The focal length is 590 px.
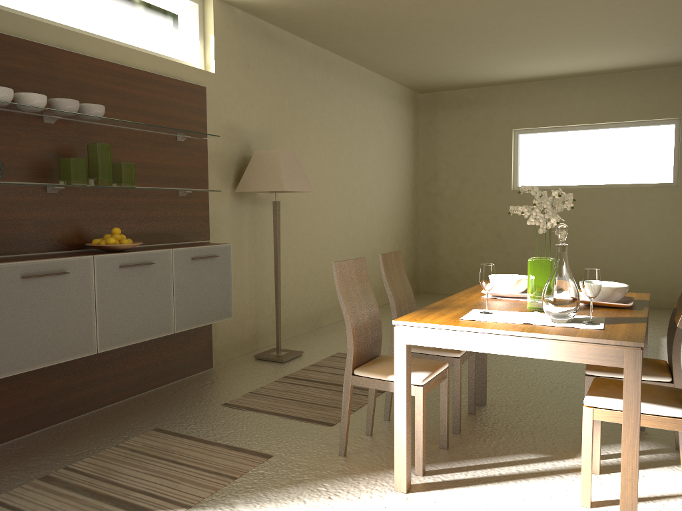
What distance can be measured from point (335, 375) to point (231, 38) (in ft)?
9.57

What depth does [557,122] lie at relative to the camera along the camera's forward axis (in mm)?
7916

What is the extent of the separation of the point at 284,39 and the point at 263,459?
4051mm

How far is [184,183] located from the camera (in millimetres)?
4467

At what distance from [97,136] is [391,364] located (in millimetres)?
2355

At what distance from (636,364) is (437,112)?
6.98 meters

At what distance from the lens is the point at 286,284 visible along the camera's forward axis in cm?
579

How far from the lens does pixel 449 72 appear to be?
24.3ft

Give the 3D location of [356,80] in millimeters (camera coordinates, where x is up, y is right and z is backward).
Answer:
(2067, 185, -6983)

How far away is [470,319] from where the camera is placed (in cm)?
262

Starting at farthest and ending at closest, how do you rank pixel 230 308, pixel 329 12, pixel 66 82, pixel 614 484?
pixel 329 12, pixel 230 308, pixel 66 82, pixel 614 484

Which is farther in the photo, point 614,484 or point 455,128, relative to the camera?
point 455,128

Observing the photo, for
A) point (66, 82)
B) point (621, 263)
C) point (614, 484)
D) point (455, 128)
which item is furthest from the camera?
point (455, 128)

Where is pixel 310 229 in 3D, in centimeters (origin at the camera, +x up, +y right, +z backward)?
(27, -32, -616)

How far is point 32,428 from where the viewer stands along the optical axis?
11.3ft

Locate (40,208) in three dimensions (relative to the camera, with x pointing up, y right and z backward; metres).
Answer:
(0.27, -1.75, -3.43)

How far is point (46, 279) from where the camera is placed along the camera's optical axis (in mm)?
3104

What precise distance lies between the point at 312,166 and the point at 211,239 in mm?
1746

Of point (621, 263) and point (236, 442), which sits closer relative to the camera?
point (236, 442)

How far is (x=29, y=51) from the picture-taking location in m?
3.35

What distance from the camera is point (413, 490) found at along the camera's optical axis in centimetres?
270

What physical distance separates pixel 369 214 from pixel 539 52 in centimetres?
267

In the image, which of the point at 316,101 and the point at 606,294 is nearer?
the point at 606,294
